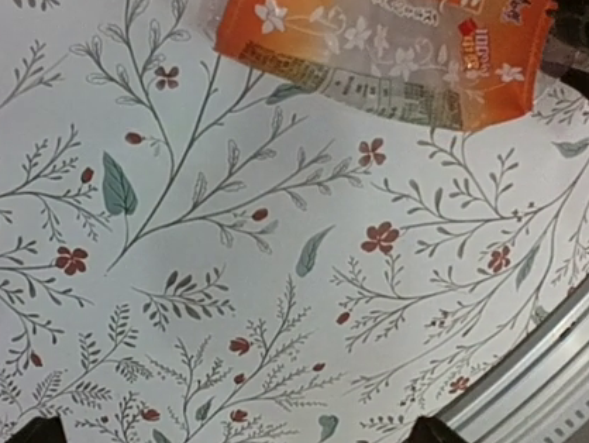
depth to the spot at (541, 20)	15.7 cm
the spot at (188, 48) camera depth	20.2 cm
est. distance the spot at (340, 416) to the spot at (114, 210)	19.2 cm
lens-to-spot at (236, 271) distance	24.7 cm
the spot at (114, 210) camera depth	22.8 cm
